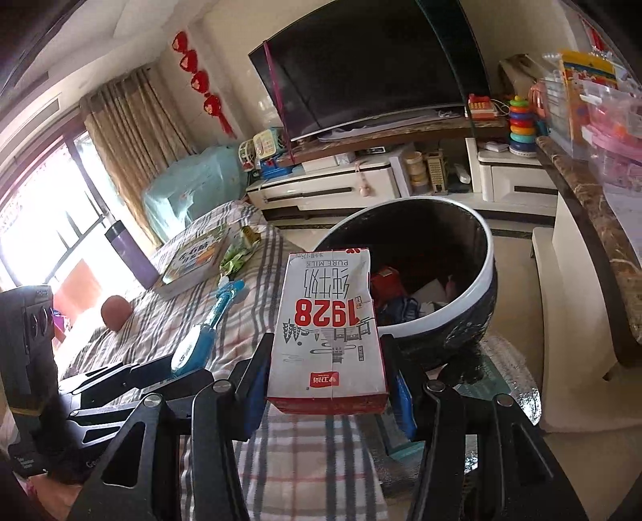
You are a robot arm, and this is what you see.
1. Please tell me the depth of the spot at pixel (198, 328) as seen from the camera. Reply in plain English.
The range from the camera to the spot at pixel (198, 328) is 16.1 cm.
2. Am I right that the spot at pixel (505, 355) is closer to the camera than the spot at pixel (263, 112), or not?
yep
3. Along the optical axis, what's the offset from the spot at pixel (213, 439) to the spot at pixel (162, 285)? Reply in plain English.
Seen from the camera, the spot at pixel (162, 285) lies further off than the spot at pixel (213, 439) by about 35.9 cm.
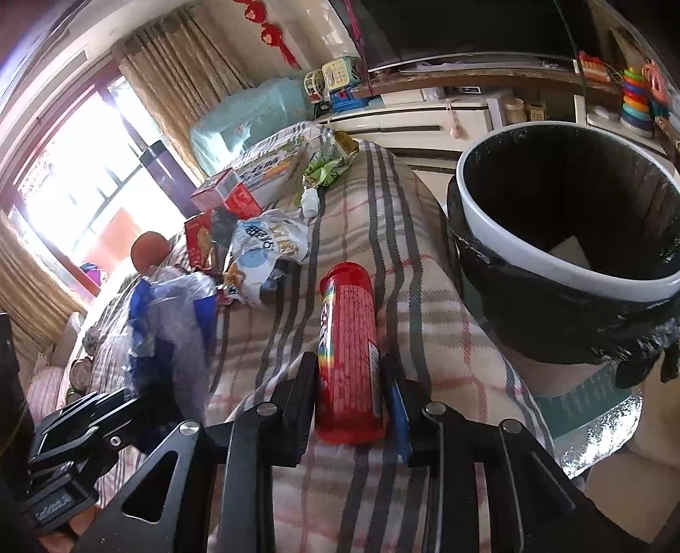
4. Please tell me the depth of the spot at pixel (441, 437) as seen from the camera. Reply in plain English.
The range from the camera to the spot at pixel (441, 437) is 6.2 cm.
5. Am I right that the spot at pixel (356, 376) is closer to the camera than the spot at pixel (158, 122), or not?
yep
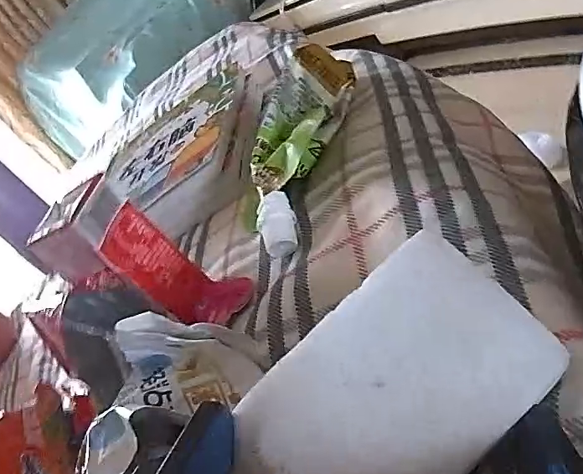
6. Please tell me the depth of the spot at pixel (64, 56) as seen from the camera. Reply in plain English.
The range from the camera to the spot at pixel (64, 56) is 180.1 cm.
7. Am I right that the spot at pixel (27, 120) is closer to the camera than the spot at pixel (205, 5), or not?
nope
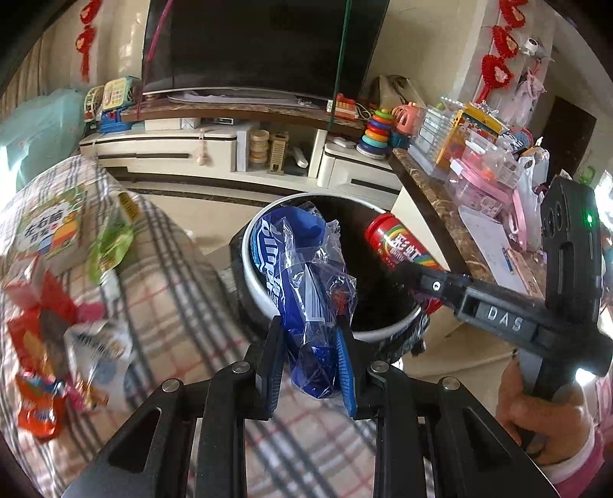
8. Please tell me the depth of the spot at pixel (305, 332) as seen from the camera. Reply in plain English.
The range from the camera to the spot at pixel (305, 332) is 9.3 cm.
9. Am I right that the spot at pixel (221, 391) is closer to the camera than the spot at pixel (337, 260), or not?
yep
